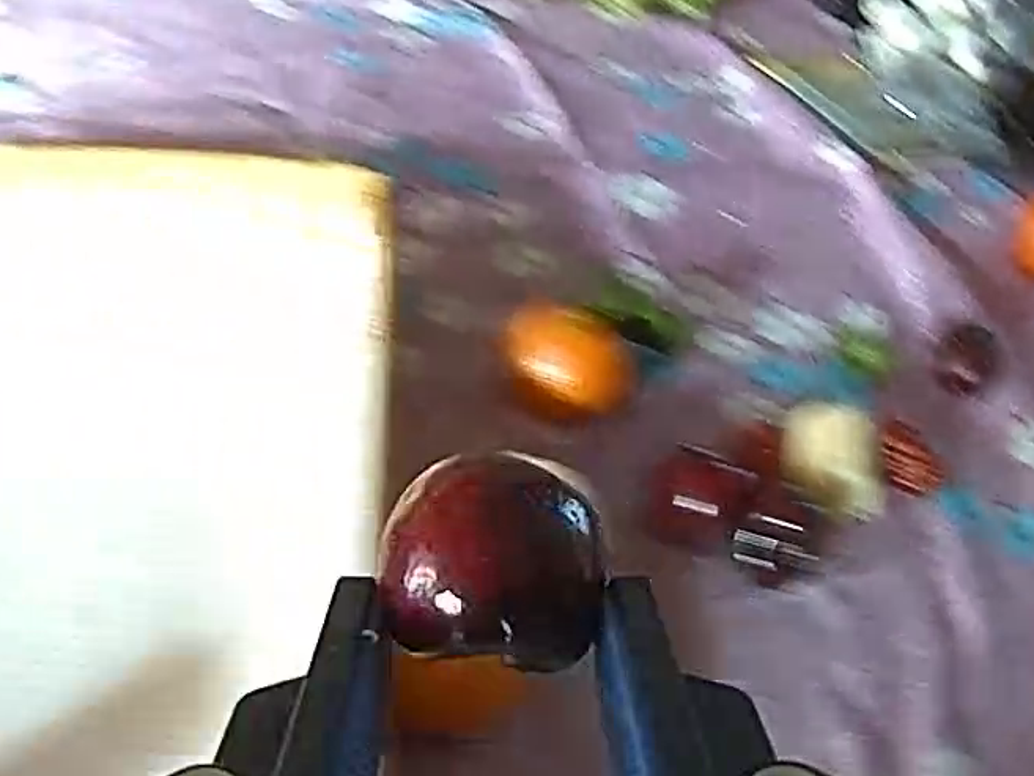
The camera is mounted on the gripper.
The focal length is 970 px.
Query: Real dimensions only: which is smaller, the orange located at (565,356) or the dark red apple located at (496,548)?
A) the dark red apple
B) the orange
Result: A
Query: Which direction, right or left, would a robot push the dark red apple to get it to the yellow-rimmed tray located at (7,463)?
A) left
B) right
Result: A
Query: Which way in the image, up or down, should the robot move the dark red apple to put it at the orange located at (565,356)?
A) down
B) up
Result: B
